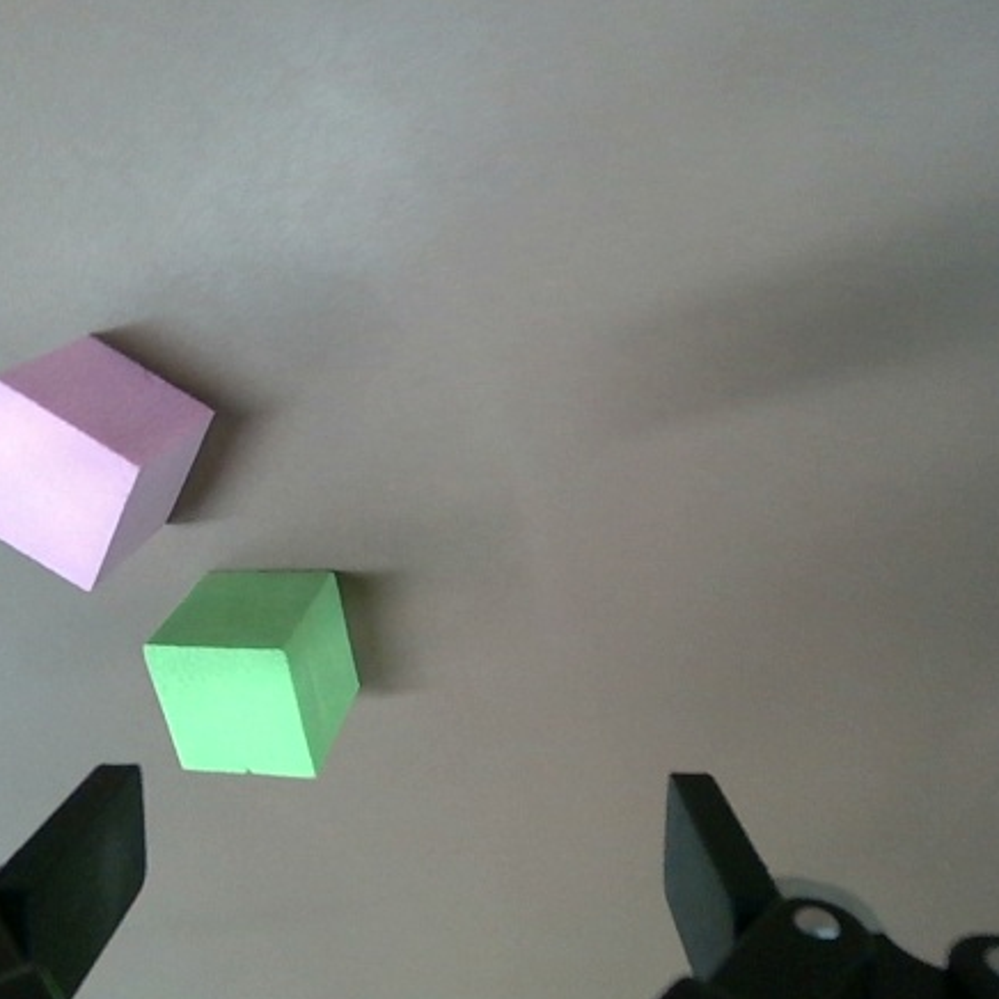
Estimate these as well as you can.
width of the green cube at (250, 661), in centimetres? Best guess: 8.5 cm.
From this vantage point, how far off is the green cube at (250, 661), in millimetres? Somewhere near 327 mm.
